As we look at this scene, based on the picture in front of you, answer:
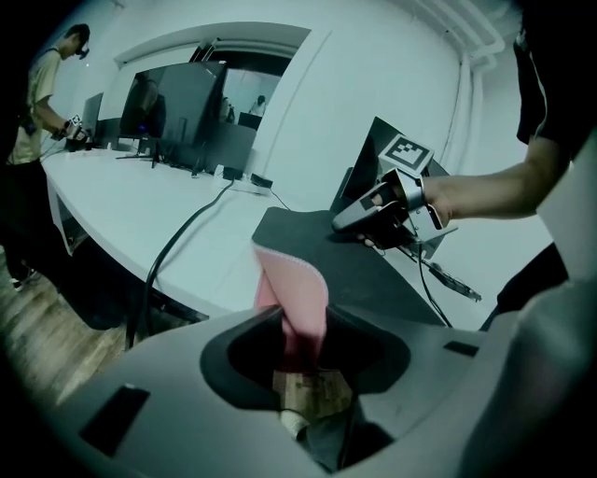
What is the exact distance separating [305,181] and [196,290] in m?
0.694

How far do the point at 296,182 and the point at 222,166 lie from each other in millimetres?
368

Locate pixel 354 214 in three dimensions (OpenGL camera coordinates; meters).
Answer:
(0.080, 0.035, -0.203)

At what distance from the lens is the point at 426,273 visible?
0.478 metres

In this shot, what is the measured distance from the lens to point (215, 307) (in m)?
0.100

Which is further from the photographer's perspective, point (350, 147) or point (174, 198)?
point (350, 147)

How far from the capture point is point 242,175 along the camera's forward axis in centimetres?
50.1

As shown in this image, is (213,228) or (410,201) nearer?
(410,201)

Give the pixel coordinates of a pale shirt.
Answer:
(43, 78)

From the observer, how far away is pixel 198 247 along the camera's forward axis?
147 millimetres

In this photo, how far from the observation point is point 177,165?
1.643 ft

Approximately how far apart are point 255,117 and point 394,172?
6.079ft

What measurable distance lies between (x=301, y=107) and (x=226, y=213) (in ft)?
2.229

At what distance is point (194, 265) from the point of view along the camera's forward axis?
0.123 m

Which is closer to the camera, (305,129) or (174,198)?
(174,198)

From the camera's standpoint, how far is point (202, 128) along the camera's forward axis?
484 millimetres

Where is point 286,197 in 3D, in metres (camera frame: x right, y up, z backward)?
(-0.073, 0.214, -0.727)

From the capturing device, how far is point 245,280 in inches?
5.42
